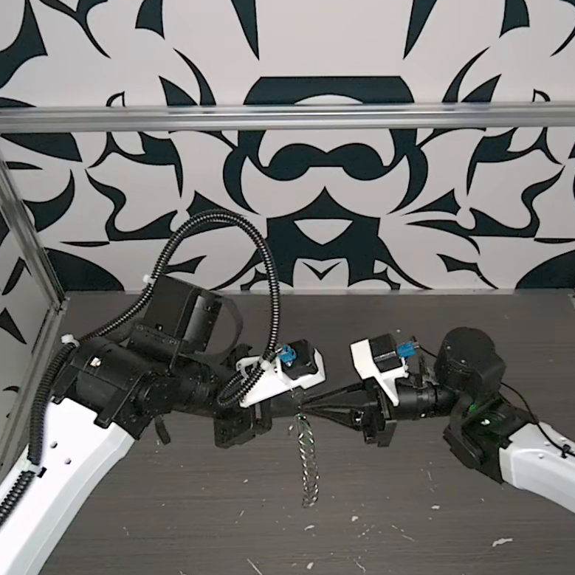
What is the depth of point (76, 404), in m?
0.450
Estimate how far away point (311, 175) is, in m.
1.053
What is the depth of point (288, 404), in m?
0.637
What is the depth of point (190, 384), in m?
0.544
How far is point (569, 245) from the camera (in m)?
1.190
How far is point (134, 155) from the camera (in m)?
1.017
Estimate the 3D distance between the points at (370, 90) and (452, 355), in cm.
55.8
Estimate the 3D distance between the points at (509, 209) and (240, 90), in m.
0.570
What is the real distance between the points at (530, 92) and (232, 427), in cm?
76.9
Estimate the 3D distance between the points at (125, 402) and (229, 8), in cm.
67.0
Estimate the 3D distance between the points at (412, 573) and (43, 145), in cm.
96.9
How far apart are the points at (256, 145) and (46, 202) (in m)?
0.434
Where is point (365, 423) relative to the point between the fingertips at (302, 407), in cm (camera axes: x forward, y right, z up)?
-0.5, 7.5, -1.9
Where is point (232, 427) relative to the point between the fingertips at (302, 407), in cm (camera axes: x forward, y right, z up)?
-7.7, -7.4, -1.3
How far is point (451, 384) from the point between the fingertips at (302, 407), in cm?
17.4
